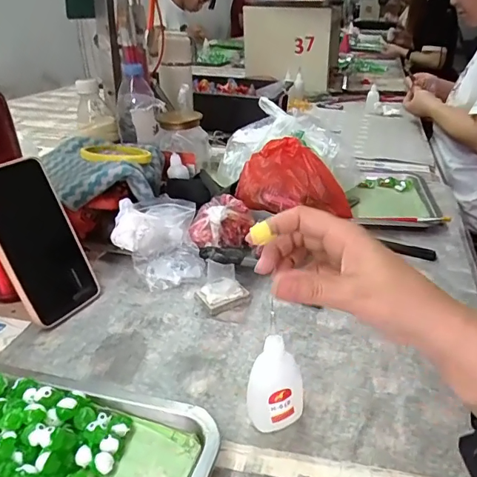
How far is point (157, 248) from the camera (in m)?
0.51
